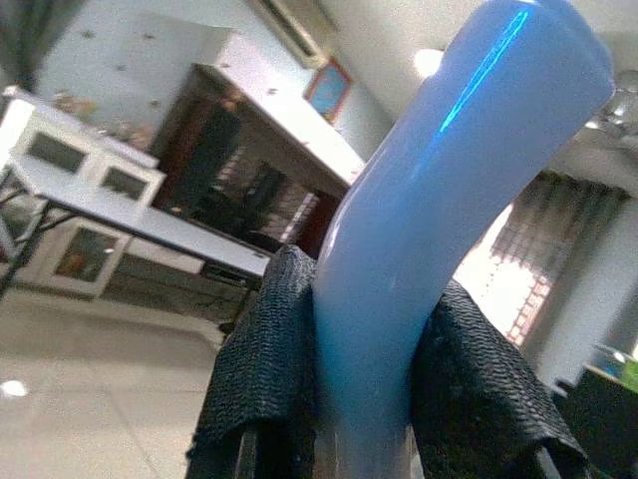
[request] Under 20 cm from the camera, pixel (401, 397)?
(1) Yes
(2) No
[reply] 1
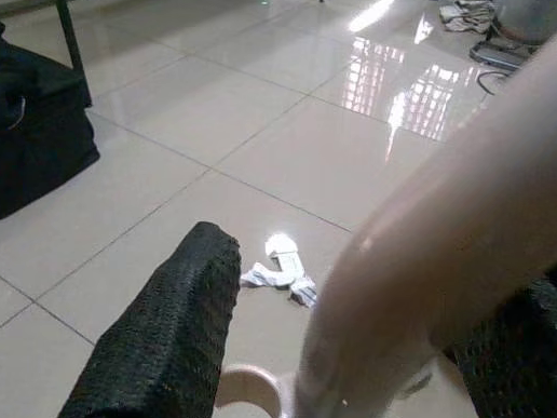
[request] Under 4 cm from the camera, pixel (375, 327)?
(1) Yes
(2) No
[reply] 2
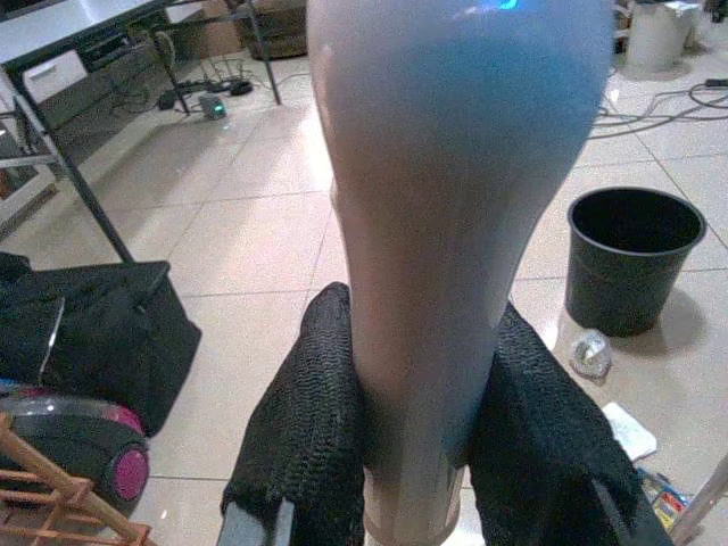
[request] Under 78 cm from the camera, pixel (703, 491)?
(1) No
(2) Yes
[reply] 2
